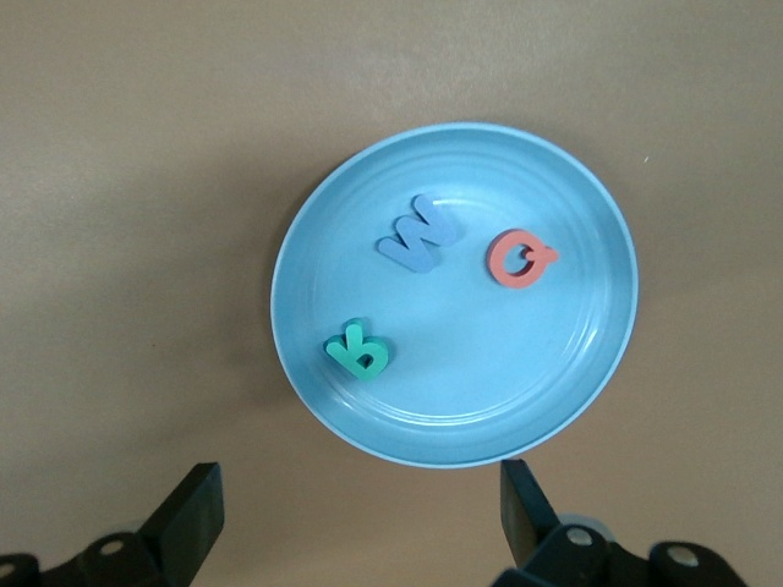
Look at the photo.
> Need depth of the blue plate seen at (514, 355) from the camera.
28.5 cm
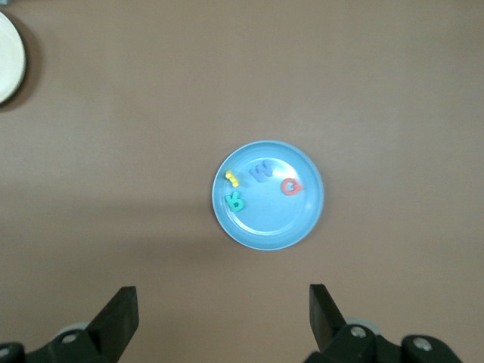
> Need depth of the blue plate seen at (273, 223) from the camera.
54.6 cm
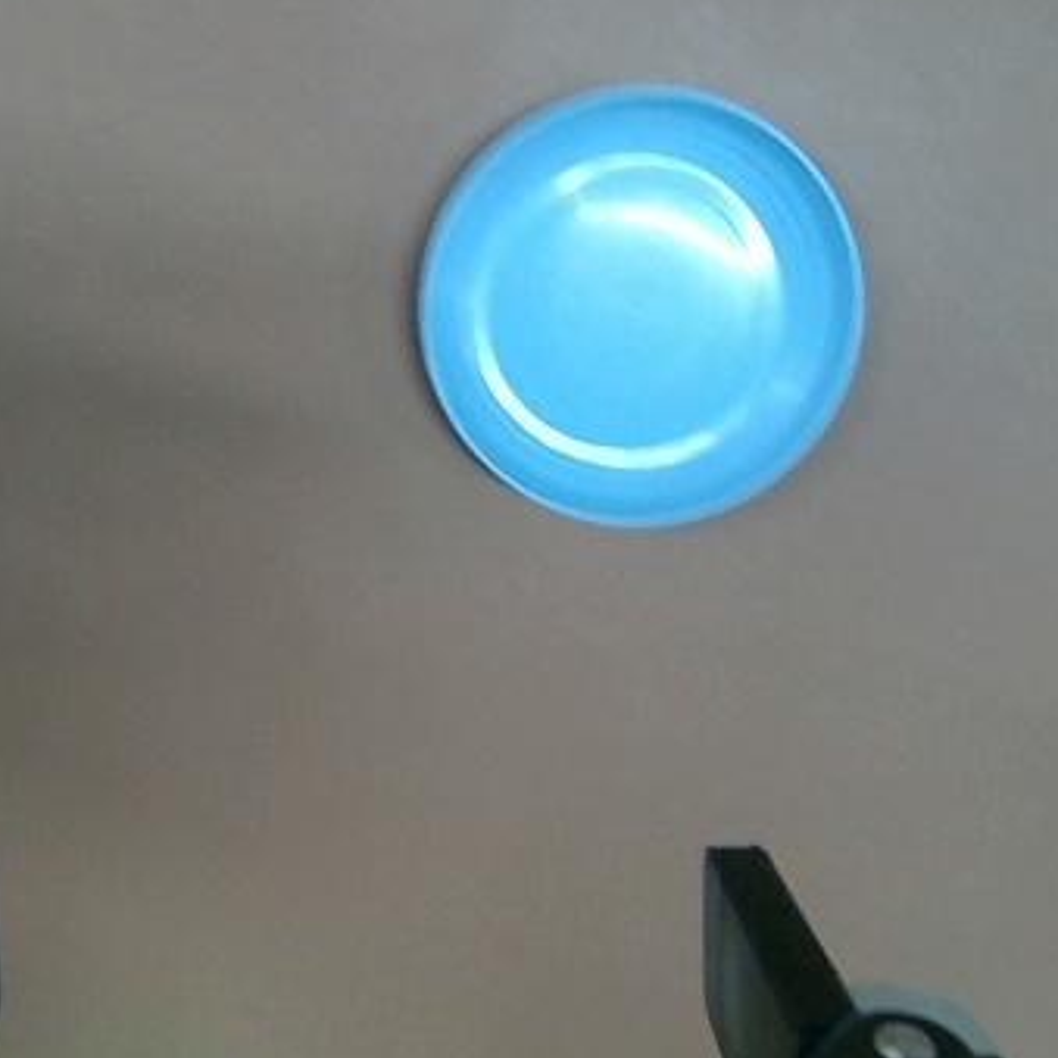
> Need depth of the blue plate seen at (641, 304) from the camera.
56.3 cm
